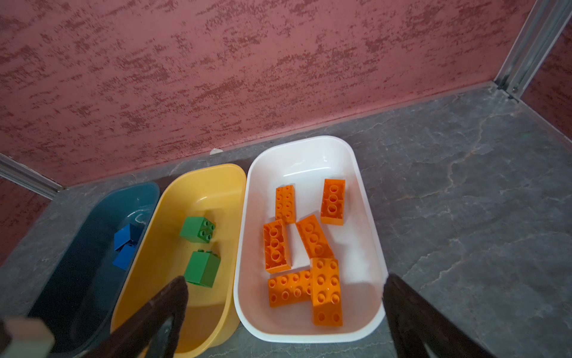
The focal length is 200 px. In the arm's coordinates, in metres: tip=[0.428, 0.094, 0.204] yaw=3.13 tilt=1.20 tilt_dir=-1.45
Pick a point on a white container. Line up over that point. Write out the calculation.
White container: at (309, 161)
Going straight down, the gripper lands at: (329, 326)
Error right in the picture ≈ 0.001 m
Error up in the picture ≈ 0.219 m
Picture right, in the arm's axes = (cos(yaw), sin(yaw)) = (cos(3.13), sin(3.13)) = (-1.000, 0.012)
Picture up, in the arm's axes = (-sin(yaw), cos(yaw)) = (-0.012, -1.000)
Move = error right · picture right + error up · picture up = 0.001 · (-1.000, 0.012) + 0.219 · (-0.012, -1.000) = (-0.004, -0.219) m
New position = tip + move = (0.428, 0.094) + (-0.004, -0.219) = (0.424, -0.125) m
Distance to move = √((-0.004)² + (-0.219)²) = 0.219 m
Lined up already (within 0.02 m)? 0.219 ≥ 0.02, so no
